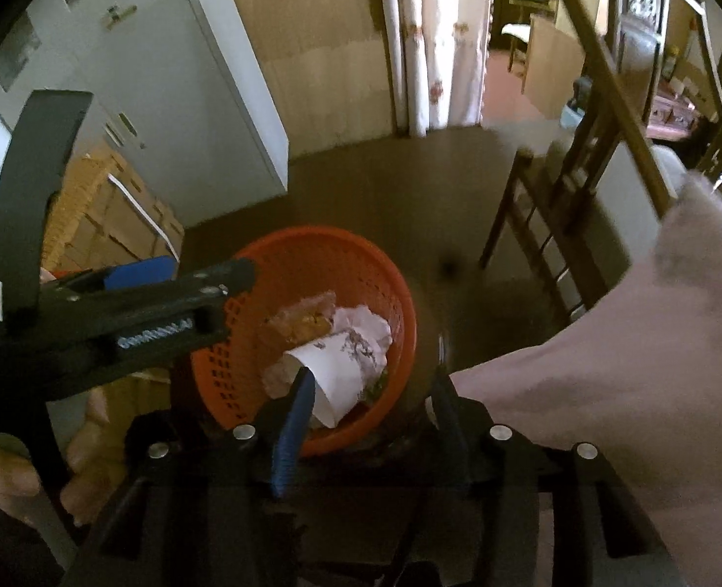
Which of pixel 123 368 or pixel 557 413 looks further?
pixel 557 413

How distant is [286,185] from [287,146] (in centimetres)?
26.6

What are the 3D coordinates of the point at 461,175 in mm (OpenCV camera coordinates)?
(407, -484, 1119)

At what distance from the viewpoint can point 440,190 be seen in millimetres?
1084

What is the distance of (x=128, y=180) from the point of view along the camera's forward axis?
74.7 centimetres

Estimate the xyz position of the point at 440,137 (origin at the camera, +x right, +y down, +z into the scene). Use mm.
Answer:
(374, -750, 1276)

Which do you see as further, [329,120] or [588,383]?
[329,120]

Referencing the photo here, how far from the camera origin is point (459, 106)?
1262 millimetres

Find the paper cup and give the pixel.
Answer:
[338, 369]

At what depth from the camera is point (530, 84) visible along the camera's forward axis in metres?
1.449

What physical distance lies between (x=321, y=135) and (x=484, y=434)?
147.0cm

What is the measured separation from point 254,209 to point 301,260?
93.9 centimetres

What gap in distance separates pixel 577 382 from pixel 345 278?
0.243m

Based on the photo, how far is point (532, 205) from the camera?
20.14 inches

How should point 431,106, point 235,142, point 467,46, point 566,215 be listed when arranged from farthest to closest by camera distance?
point 431,106 > point 467,46 > point 235,142 > point 566,215

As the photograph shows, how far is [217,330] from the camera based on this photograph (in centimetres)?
10.1

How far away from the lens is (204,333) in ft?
0.328

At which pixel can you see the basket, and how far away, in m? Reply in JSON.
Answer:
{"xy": [210, 382], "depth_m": 0.244}

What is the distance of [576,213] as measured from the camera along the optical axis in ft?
1.234
